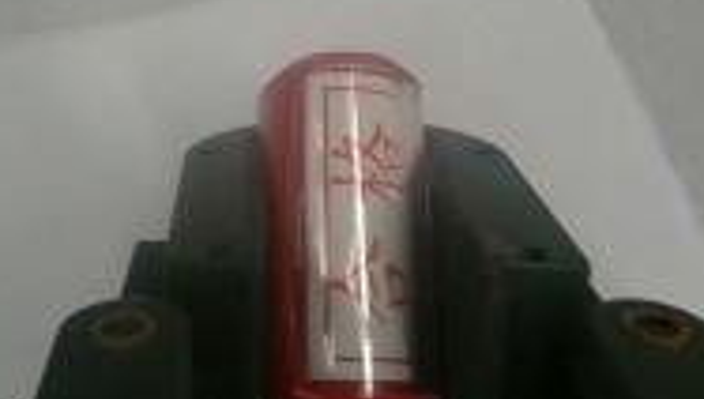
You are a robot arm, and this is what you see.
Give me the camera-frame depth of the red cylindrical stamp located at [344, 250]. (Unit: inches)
roughly 3.5 inches
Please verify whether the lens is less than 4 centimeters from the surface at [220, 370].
no
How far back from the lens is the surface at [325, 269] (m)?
roughly 0.088 meters
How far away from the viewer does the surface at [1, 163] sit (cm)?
roughly 13.2 centimeters
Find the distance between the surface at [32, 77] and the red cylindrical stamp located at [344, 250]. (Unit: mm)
roughly 78 millimeters
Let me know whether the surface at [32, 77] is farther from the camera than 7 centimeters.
yes
